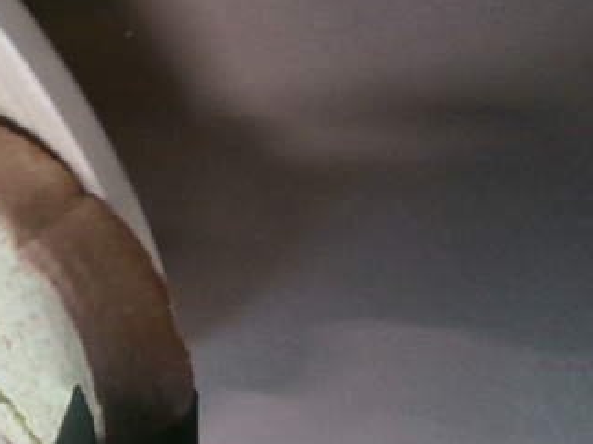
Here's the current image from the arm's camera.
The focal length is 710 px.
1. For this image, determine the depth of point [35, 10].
Estimated at 17.2 centimetres.
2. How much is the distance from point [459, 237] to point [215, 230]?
I'd say 6.5 centimetres.
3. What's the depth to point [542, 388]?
Roughly 19.3 centimetres.
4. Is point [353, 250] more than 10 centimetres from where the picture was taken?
Yes.
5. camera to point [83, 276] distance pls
It's 12.9 centimetres away.
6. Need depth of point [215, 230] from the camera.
Close to 19.8 centimetres.
